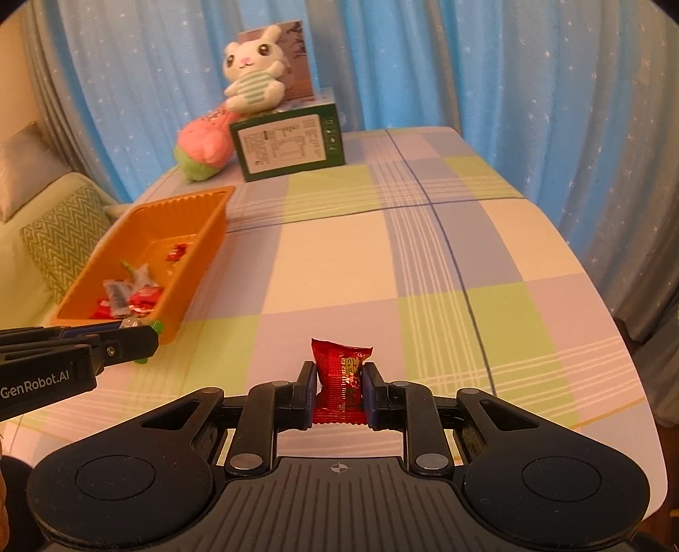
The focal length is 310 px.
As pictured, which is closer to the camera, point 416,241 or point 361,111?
point 416,241

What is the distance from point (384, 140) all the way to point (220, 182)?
37.9 cm

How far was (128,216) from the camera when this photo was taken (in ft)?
1.48

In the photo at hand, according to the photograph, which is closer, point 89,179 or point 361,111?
point 361,111

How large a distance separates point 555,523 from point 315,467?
1.85 inches

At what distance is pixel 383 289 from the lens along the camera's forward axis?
1.128 ft

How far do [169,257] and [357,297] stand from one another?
0.29 metres

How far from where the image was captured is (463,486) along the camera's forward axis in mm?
49

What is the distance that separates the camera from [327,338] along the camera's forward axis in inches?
12.17

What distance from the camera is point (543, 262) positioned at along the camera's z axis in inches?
13.12

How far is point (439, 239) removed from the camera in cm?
39.1

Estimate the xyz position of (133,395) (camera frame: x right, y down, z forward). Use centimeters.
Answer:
(-22.3, 11.1, 28.2)

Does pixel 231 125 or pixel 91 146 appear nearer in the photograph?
pixel 231 125

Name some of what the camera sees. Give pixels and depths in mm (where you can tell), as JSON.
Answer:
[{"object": "sofa cushion", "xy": [64, 238]}, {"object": "red snack packet", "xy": [340, 374], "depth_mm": 138}]

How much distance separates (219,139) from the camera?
1.899 ft

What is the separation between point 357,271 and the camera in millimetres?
369

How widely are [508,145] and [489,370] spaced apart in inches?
30.71

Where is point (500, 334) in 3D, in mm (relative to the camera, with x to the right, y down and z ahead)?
(157, 39, 278)
